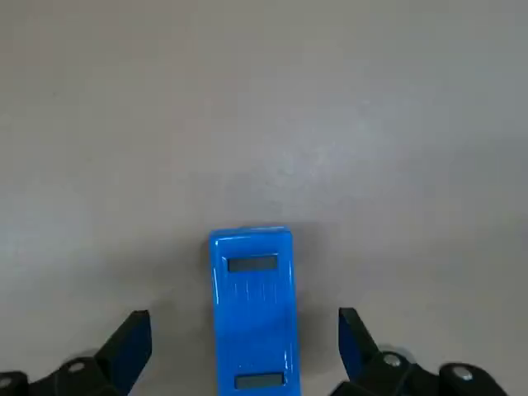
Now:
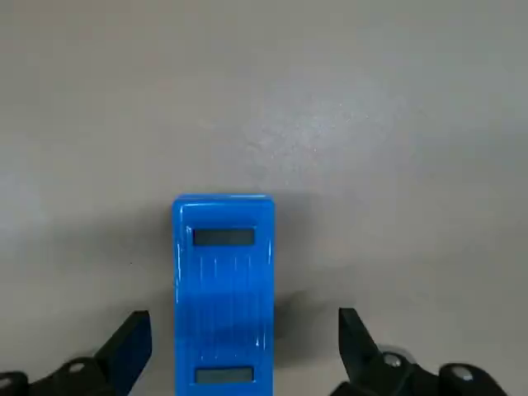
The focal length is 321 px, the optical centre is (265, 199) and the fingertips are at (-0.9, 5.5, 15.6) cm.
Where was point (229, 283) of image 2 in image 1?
[259, 302]
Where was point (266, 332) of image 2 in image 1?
[292, 342]
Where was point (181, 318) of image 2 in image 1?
[221, 333]
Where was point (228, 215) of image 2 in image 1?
[254, 245]
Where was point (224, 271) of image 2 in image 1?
[254, 292]
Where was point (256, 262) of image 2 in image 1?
[279, 283]
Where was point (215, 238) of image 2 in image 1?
[245, 264]
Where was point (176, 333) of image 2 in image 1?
[218, 346]
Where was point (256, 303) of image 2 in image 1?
[281, 317]
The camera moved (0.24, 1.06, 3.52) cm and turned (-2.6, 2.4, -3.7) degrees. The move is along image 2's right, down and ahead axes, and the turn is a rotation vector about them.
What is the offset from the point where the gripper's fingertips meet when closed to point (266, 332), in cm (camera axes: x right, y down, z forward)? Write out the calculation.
Same point in image 1: (292, 342)
Lens distortion: small
With the camera's turn undone = (292, 342) rotated by (2.6, -2.4, 3.7) degrees = (270, 326)
Parallax in y = 326 − 332 = -6 px, too small to triangulate
Depth by eye ≈ 16.4 cm
Right of the camera = (x − centre x) × depth ÷ focal length = (266 − 265) × 16.4 ÷ 321 = 0.1 cm
Down from the camera = (y − centre y) × depth ÷ focal length = (332 − 199) × 16.4 ÷ 321 = 6.8 cm
From the fingertips = (right, down, depth) − fingertips = (0.1, 6.8, 16.4) − (-0.9, 5.5, 15.6) = (1.0, 1.3, 0.8) cm
Would closing now pinch that exact spot? maybe
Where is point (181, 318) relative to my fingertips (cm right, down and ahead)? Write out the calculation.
Same point in image 1: (221, 333)
Lens distortion: small
With the camera's turn undone = (221, 333) rotated by (2.6, -2.4, 3.7) degrees = (200, 314)
Parallax in x = 200 − 181 = 19 px
Pixels from centre = 200 − 265 = -65 px
Depth = (focal length × move right − pixels from centre × move ahead) ÷ parallax = (321 × 0.24 − (-65) × 3.52) ÷ 19 = (77.04 − (-228.8)) ÷ 19 = 305.84 ÷ 19 = 16.1 cm
Right of the camera = (x − centre x) × depth ÷ focal length = (181 − 265) × 16.1 ÷ 321 = -4.2 cm
Down from the camera = (y − centre y) × depth ÷ focal length = (318 − 199) × 16.1 ÷ 321 = 6.0 cm
From the fingertips = (right, down, depth) − fingertips = (-4.2, 6.0, 16.1) − (-0.9, 5.5, 15.6) = (-3.3, 0.5, 0.5) cm
Would closing now pinch that exact spot? maybe
